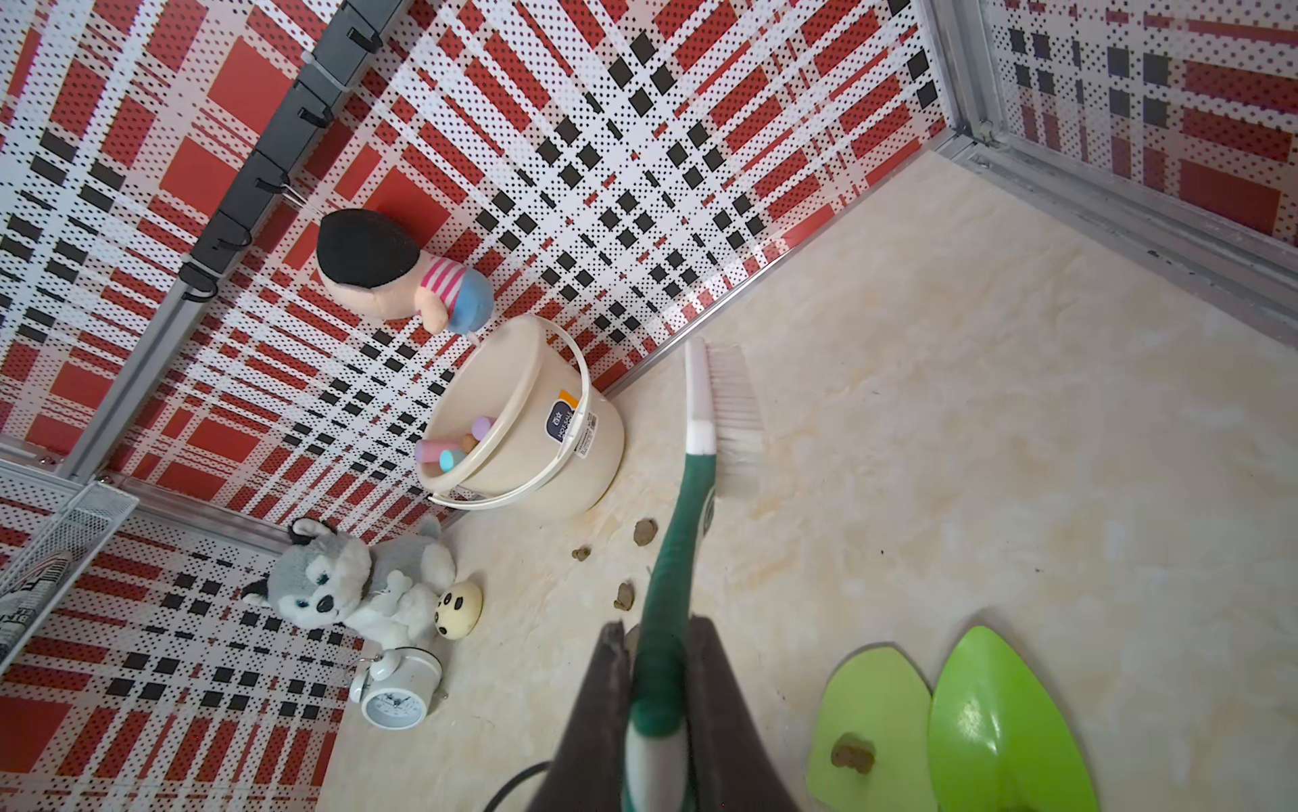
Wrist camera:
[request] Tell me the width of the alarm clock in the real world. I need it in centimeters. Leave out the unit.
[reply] 9.6
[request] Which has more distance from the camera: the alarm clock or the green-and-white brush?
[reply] alarm clock
